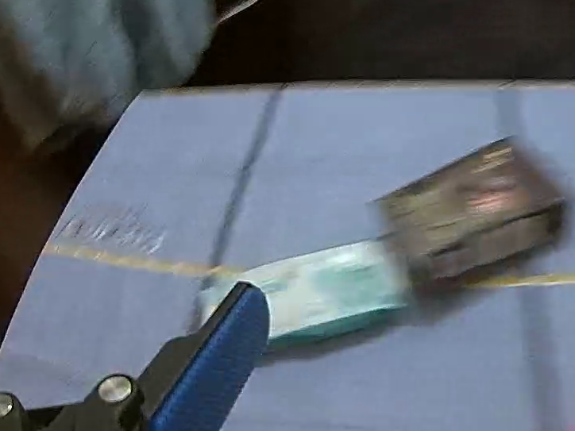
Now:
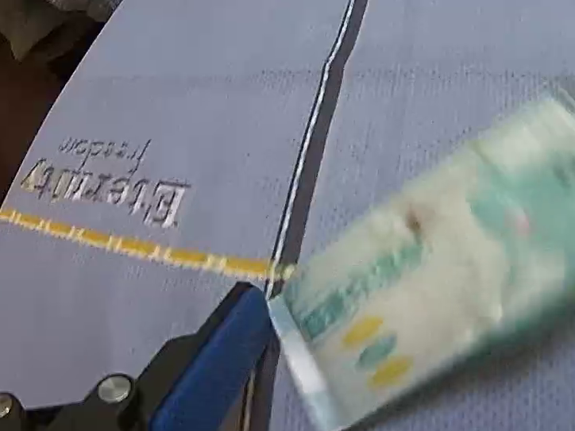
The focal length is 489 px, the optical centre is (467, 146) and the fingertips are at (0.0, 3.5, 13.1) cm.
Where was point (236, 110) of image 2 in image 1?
[192, 190]
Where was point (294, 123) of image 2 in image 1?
[222, 197]
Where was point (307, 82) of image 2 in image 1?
[230, 176]
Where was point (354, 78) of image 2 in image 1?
[258, 174]
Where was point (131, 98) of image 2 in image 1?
[130, 181]
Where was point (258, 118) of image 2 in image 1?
[202, 194]
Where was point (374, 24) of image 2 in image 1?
[272, 141]
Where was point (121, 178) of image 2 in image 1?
[128, 225]
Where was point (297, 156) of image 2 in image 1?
[223, 214]
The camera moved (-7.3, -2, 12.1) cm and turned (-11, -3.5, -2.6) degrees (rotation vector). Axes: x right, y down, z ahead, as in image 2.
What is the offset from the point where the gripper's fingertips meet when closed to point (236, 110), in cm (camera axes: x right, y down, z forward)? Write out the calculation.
In image 1: (192, 190)
Lens distortion: too large to triangulate
Depth by eye ≈ 15.5 cm
Right of the camera ≈ -8.0 cm
Down from the camera ≈ -1.2 cm
Offset = (right, down, depth) - fingertips = (-8.0, -1.2, 15.5) - (0.0, 3.5, 13.1) = (-8.0, -4.7, 2.4) cm
Would the fingertips close on that exact spot? no
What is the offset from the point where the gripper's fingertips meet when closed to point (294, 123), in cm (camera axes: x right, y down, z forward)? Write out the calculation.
In image 1: (222, 197)
Lens distortion: too large to triangulate
Depth by eye ≈ 15.1 cm
Right of the camera ≈ -5.6 cm
Down from the camera ≈ -0.7 cm
Offset = (right, down, depth) - fingertips = (-5.6, -0.7, 15.1) - (0.0, 3.5, 13.1) = (-5.6, -4.2, 2.0) cm
Would the fingertips close on that exact spot? no
